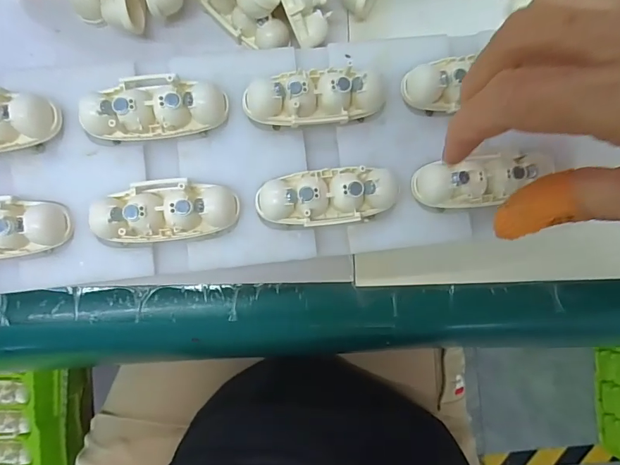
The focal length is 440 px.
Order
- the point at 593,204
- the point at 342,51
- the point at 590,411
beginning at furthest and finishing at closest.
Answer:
the point at 590,411, the point at 342,51, the point at 593,204

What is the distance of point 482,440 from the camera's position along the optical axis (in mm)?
1081

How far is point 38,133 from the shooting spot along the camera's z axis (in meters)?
0.186

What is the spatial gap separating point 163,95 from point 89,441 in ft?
1.084

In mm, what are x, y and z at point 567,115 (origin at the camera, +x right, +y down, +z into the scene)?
(72, -33, 122)

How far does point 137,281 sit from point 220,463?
12.8cm

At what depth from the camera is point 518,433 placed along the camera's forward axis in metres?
1.083

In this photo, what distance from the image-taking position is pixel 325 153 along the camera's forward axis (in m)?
0.204

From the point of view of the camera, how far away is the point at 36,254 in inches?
7.57

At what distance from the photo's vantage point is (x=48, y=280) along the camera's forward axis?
0.636 feet

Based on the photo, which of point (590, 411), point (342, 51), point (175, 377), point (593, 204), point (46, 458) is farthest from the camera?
point (590, 411)

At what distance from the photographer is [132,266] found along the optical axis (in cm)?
19.5

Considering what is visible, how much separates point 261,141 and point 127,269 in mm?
84

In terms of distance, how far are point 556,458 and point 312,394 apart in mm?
1047

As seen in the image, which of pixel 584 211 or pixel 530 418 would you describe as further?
pixel 530 418

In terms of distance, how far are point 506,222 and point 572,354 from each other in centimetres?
110.3

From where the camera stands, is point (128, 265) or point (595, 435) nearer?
point (128, 265)

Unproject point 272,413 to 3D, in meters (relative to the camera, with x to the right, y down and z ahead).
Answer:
(-0.028, 0.133, 0.321)

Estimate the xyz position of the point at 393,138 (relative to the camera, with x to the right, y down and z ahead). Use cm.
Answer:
(3.9, -4.4, 20.5)

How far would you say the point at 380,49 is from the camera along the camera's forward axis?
0.208m

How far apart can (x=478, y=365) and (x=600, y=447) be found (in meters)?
0.363

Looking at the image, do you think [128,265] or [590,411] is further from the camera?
[590,411]

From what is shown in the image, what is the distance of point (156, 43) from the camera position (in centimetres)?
22.1
